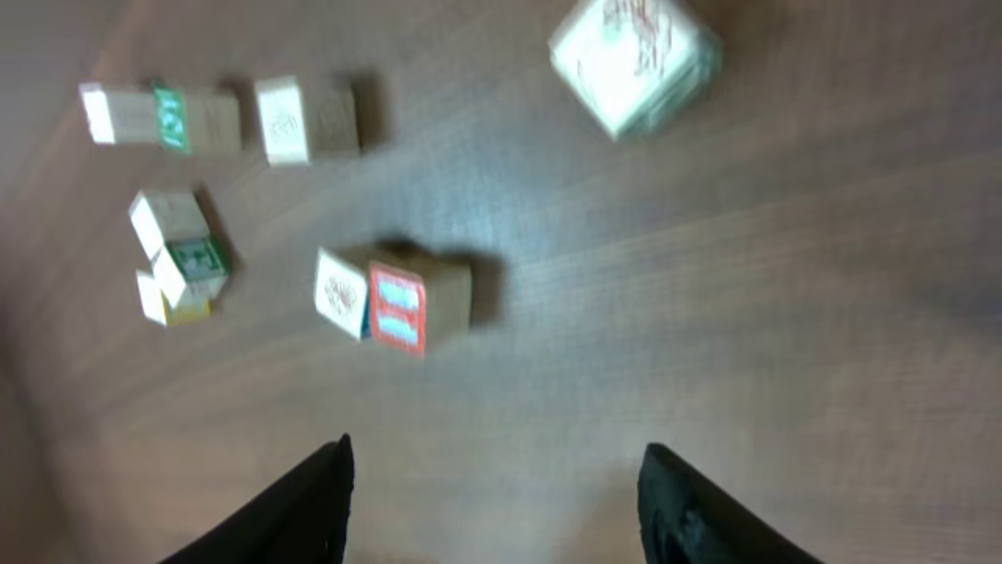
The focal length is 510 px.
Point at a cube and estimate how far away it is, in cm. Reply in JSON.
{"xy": [304, 107], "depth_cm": 20.8}
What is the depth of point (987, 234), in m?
0.122
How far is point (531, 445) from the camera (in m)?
0.217
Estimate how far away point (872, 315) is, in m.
0.139
